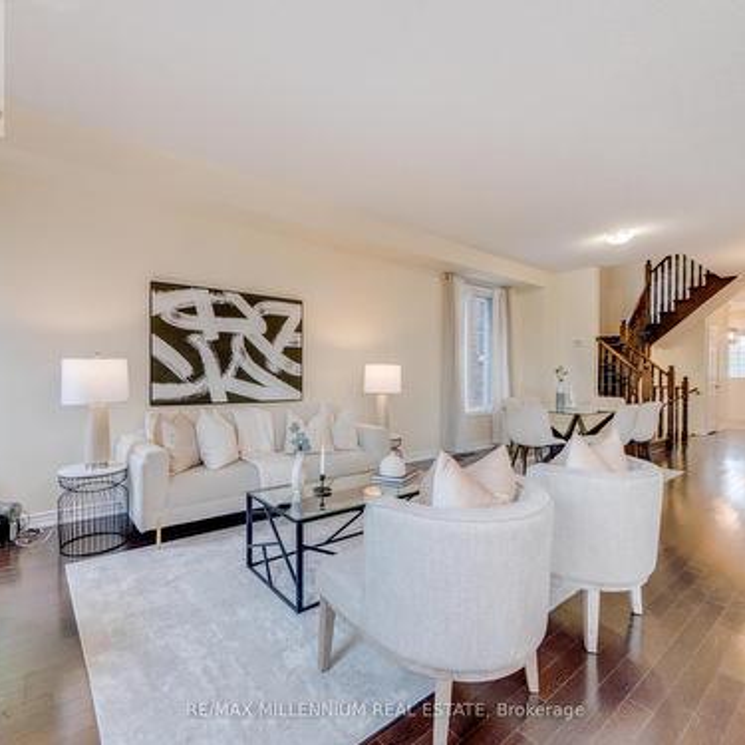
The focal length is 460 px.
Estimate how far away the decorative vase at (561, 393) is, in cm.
573.0
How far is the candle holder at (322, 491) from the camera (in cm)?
286.5
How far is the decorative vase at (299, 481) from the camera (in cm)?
273.0
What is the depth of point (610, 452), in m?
2.38
